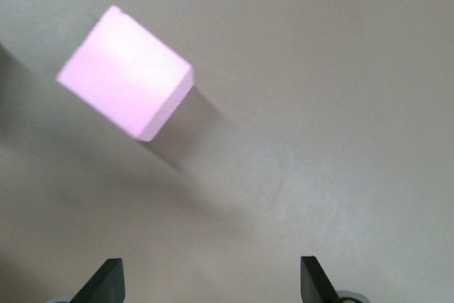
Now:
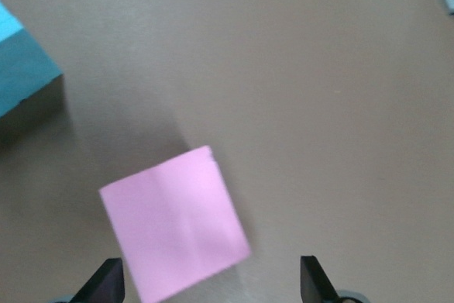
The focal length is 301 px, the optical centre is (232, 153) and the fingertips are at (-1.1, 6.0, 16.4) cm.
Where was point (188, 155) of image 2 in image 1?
[104, 21]
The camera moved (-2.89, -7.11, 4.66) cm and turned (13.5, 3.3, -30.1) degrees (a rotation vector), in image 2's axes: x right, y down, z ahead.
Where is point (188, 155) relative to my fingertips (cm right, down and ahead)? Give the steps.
Match in image 1: (104, 21)
Lens distortion: small
Corrected for the turn = (104, 21) rotated by (-13.5, -3.3, 30.1) degrees = (157, 49)
Disparity in y = 49 - 155 = -106 px
Pixels from centre = 49 - 153 = -104 px
Depth = (focal length · move down - pixels from centre · move ahead) / disparity = (301 · (-7.11) - (-104) · 4.66) / (-106) = (-2140.11 - (-484.64)) / (-106) = -1655.47 / (-106) = 15.6 cm
Right of the camera = (x - centre x) · depth / focal length = (188 - 232) · 15.6 / 301 = -2.3 cm
Down from the camera = (y - centre y) · depth / focal length = (155 - 153) · 15.6 / 301 = 0.1 cm
From the fingertips = (right, down, depth) - fingertips = (-2.3, 0.1, 15.6) - (-1.1, 6.0, 16.4) = (-1.2, -5.9, -0.8) cm
Between the fingers? no
